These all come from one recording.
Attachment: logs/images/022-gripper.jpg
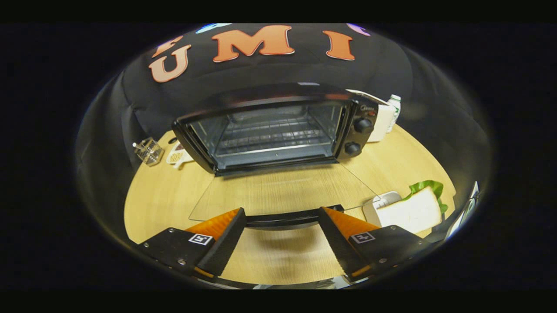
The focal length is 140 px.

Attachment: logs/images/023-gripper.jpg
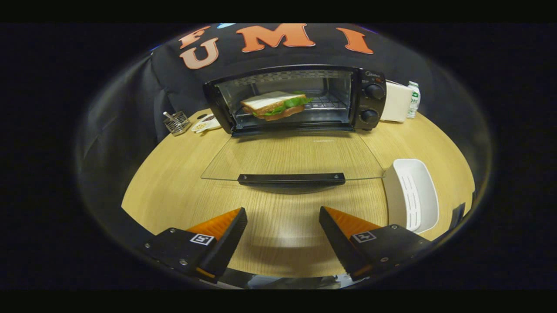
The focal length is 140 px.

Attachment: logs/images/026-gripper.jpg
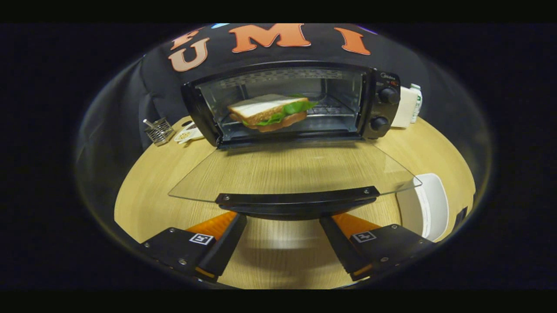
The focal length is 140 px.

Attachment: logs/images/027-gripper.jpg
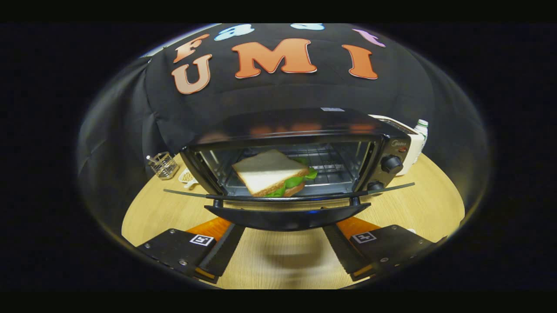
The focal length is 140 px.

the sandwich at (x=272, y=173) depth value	25cm
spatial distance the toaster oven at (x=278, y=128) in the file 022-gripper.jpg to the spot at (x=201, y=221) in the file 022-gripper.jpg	34cm
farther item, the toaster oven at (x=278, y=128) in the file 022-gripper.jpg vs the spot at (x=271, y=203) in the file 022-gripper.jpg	the toaster oven at (x=278, y=128) in the file 022-gripper.jpg
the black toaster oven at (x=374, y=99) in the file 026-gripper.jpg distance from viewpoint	17cm
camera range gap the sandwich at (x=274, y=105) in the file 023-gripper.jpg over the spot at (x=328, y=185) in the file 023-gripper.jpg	5cm
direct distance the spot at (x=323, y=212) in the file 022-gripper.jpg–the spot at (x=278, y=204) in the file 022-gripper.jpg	14cm
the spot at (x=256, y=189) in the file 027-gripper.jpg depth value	22cm
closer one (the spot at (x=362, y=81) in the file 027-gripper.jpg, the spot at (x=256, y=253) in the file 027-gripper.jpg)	the spot at (x=256, y=253) in the file 027-gripper.jpg
